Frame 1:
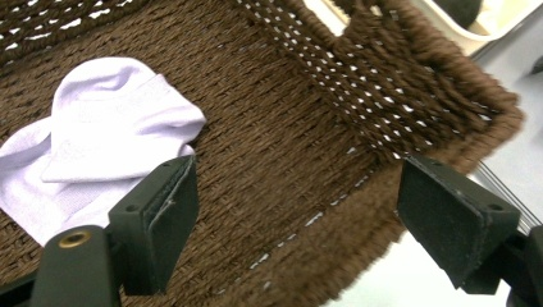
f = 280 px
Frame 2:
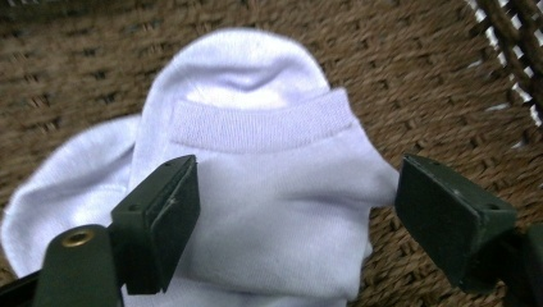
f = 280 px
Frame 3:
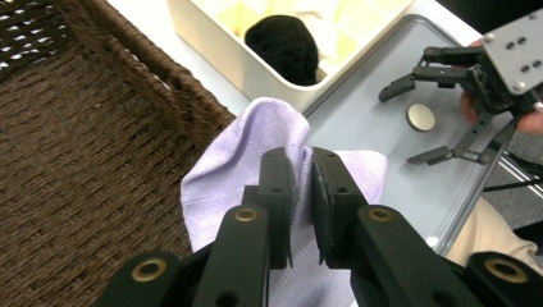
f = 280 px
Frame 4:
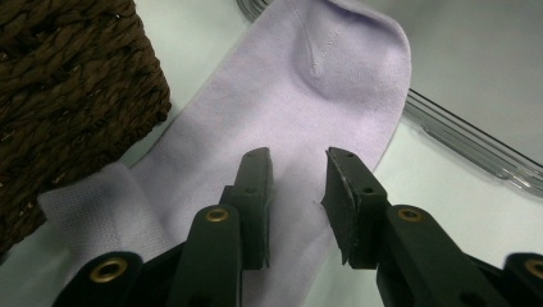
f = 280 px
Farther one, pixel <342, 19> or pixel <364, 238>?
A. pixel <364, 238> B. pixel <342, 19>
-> B
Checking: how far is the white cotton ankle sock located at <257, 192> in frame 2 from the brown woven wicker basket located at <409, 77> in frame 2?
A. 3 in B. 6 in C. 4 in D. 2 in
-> C
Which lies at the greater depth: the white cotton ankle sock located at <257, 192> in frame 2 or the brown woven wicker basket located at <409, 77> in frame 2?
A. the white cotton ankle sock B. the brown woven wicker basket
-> B
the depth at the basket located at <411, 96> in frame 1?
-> 6 in
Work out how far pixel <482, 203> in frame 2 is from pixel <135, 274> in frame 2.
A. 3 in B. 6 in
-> A
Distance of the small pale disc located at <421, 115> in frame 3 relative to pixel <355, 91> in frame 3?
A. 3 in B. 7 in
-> A
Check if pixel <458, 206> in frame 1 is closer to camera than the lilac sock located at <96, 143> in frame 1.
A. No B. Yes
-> B
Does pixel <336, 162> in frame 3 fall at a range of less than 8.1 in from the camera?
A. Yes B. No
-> A
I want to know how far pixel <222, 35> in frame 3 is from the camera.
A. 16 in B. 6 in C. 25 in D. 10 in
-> D
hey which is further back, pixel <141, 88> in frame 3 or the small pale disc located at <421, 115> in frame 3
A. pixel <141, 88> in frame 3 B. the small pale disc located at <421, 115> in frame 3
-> B
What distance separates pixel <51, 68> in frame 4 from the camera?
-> 3 in
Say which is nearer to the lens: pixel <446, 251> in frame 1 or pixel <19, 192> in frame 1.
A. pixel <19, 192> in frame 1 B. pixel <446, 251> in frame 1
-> B
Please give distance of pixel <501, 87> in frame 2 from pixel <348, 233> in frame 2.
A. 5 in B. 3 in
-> A
